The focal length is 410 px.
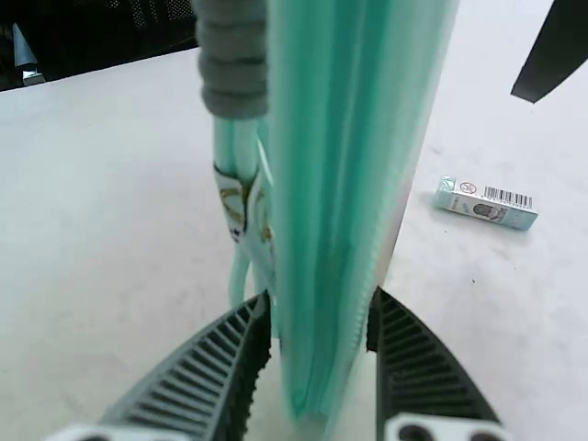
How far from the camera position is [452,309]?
0.728ft

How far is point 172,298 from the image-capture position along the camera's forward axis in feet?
0.755

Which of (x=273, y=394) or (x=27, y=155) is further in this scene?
(x=27, y=155)

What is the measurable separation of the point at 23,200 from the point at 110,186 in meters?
0.062

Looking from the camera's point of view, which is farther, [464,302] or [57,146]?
[57,146]

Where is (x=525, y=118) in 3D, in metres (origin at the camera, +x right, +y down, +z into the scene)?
(0.183, -0.083, 0.332)

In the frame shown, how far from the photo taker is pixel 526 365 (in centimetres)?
20.0

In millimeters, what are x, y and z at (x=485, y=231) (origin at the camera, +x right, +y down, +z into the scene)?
(117, 5, 258)

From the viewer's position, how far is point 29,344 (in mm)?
221

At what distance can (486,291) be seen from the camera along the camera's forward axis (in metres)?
0.227

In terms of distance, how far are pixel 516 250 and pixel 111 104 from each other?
0.330m

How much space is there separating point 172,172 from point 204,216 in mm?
52

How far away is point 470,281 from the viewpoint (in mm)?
232

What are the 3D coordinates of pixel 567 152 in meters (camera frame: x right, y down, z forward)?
(0.198, -0.051, 0.303)

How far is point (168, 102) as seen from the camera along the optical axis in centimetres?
35.0

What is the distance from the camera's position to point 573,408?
186 mm

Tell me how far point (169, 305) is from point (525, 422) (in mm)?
182

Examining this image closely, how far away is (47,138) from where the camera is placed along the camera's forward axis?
1.096 feet

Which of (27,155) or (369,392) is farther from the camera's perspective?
(27,155)

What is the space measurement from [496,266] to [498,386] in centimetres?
7.0

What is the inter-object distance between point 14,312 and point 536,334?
0.920 ft
